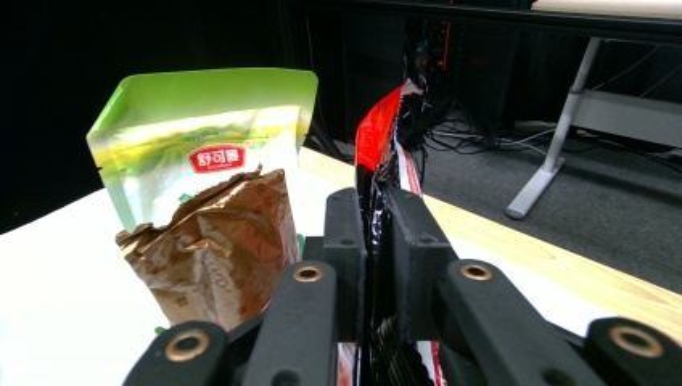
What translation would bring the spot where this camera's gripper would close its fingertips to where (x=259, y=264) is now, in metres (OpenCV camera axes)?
(-0.050, 0.030, 0.067)

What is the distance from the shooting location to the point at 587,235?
1.255 m

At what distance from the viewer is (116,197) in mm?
231

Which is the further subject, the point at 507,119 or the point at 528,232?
the point at 507,119

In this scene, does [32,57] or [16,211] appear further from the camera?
[16,211]

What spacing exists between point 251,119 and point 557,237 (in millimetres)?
1326

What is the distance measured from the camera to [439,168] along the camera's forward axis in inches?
64.75

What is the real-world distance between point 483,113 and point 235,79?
161.9cm

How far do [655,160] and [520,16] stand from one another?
49.93 inches

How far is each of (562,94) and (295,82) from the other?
1900 millimetres

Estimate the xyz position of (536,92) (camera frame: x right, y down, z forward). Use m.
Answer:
(0.997, -0.511, 1.768)

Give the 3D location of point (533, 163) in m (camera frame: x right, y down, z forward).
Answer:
(0.905, -0.139, 1.633)

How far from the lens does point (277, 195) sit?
181 millimetres

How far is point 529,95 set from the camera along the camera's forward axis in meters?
1.791

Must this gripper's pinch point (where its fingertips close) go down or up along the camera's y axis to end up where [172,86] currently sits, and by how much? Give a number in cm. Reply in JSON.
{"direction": "up", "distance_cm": 7.7}

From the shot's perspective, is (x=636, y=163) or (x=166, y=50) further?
(x=636, y=163)

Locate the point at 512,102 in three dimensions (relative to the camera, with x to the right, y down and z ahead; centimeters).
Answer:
(84.9, -44.8, 172.0)

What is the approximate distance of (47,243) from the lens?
401 millimetres

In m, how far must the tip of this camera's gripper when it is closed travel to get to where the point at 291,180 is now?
0.179

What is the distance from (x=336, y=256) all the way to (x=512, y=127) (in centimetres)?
202.0

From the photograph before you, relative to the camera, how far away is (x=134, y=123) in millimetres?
224

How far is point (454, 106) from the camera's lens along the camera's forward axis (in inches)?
78.03

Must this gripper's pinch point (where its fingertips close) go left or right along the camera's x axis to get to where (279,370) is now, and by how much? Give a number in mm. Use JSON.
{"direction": "left", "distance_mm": 17}

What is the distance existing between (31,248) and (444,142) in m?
1.717

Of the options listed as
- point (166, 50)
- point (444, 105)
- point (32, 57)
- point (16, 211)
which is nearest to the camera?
point (32, 57)

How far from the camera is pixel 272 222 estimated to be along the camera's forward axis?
0.588 feet

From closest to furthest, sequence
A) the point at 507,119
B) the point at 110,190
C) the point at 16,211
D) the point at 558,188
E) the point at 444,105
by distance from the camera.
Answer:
the point at 110,190 → the point at 16,211 → the point at 558,188 → the point at 507,119 → the point at 444,105
